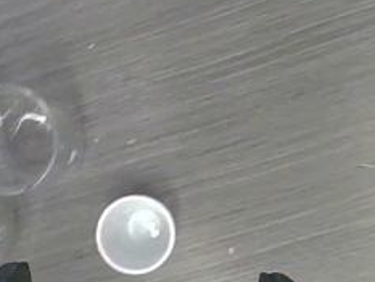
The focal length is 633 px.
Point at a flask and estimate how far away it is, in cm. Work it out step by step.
Position in the image: (8, 137)
Opposite edges: (17, 86), (17, 194)
Apparent span = 194 - 86 = 108 px
Actual span ≈ 6.8 cm
Distance from the camera = focal length × actual span / apparent span = 633 × 6.8 / 108 = 39.9 cm
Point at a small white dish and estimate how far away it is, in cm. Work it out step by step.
Position in the image: (136, 234)
Opposite edges: (95, 235), (174, 235)
Apparent span = 174 - 95 = 79 px
Actual span ≈ 4.5 cm
Distance from the camera = focal length × actual span / apparent span = 633 × 4.5 / 79 = 36.1 cm
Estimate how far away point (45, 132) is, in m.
0.399
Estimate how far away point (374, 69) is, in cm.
36.8
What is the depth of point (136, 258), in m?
0.371
